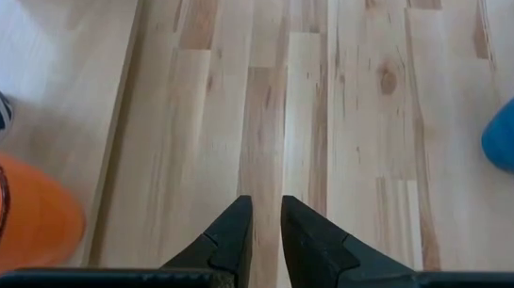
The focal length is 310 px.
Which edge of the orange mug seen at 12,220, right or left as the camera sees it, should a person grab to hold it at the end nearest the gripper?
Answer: right
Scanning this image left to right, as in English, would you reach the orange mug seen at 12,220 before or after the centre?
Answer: before
